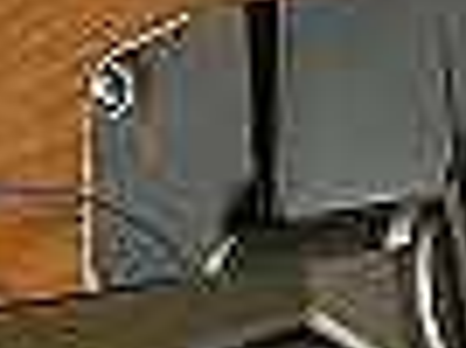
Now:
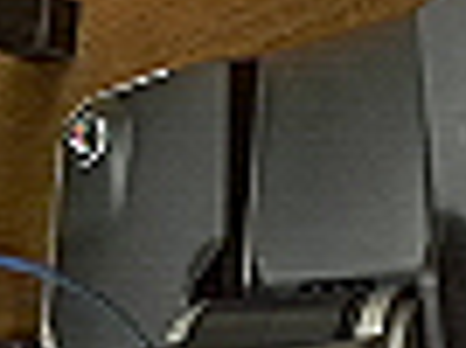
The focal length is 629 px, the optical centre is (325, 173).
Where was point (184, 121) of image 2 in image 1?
[207, 64]
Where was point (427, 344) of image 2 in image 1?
[454, 253]
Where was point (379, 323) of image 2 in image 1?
[406, 233]
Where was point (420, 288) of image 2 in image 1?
[446, 204]
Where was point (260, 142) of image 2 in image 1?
[283, 80]
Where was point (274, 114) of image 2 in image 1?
[295, 51]
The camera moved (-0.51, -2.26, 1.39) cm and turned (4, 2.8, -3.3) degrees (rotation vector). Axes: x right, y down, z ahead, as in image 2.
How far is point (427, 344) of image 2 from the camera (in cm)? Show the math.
Match in image 1: (454, 253)
Lens distortion: small
Without the rotation = (454, 253) rotated by (-4, -2.8, 3.3) degrees = (418, 304)
Parallax in y = 304 - 344 = -40 px
Pixels from centre = 304 - 173 = 131 px
Depth = (focal length · move down - pixels from centre · move ahead) / parallax = (629 · (-2.26) - 131 · 1.39) / (-40) = (-1421.54 - 182.09) / (-40) = -1603.63 / (-40) = 40.1 cm
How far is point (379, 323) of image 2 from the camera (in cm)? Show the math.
Match in image 1: (406, 233)
Lens distortion: small
Without the rotation = (406, 233) rotated by (-4, -2.8, 3.3) degrees = (371, 281)
Parallax in y = 281 - 323 = -42 px
Pixels from centre = 281 - 173 = 108 px
Depth = (focal length · move down - pixels from centre · move ahead) / parallax = (629 · (-2.26) - 108 · 1.39) / (-42) = (-1421.54 - 150.12) / (-42) = -1571.66 / (-42) = 37.4 cm
